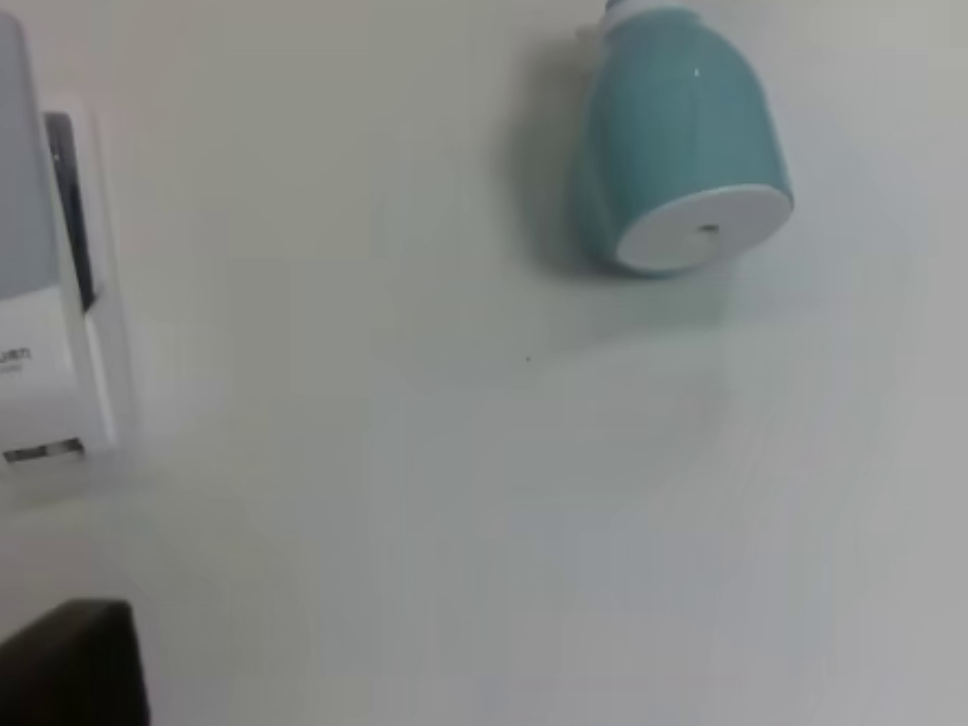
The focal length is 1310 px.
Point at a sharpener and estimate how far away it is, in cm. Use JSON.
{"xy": [685, 156], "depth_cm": 40.0}
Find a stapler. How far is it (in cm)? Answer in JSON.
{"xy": [18, 276], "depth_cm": 39.0}
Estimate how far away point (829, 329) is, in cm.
48.4
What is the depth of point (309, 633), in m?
0.43
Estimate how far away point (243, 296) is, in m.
0.46
